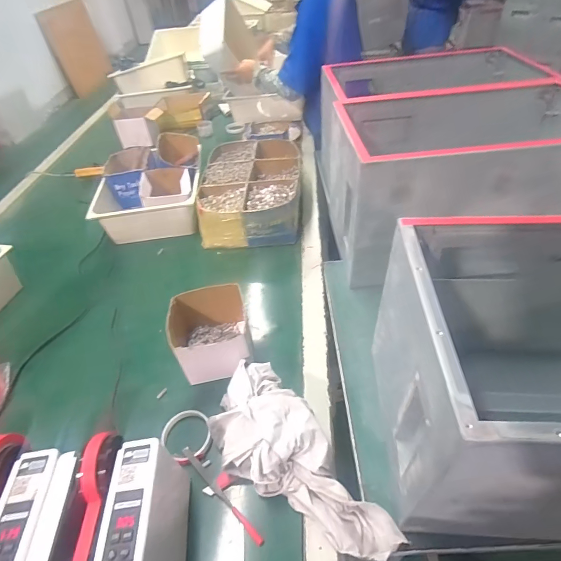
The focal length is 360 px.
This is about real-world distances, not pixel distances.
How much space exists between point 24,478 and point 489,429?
1.757ft

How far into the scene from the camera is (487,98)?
0.942 metres

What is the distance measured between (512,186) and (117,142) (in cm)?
147.7

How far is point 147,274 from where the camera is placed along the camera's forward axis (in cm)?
92.9

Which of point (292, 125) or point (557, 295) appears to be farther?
point (292, 125)

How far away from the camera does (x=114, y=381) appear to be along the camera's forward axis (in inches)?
28.19

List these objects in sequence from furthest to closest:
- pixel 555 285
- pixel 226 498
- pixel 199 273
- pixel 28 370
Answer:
1. pixel 199 273
2. pixel 28 370
3. pixel 555 285
4. pixel 226 498

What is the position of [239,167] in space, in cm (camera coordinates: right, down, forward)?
(-11.8, -32.7, 104.9)

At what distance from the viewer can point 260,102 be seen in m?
1.488

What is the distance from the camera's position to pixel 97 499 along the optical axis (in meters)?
0.437

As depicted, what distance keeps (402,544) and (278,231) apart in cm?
67.6

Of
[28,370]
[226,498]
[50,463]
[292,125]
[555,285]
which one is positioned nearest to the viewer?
[50,463]

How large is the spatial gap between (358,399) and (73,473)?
43.9 centimetres

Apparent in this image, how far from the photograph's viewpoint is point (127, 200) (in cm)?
109.9

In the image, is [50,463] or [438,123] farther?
[438,123]

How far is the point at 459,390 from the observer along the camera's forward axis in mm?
318

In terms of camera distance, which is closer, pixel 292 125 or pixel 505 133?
pixel 505 133

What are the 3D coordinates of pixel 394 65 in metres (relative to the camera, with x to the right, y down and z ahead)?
(0.360, -0.677, 1.144)

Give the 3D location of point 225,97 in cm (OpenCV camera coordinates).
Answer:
(-23.8, -78.6, 156.6)

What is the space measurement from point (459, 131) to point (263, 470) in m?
0.999

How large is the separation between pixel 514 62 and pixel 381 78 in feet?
1.236

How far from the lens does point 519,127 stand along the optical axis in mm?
943

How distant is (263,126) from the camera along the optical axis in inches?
51.14
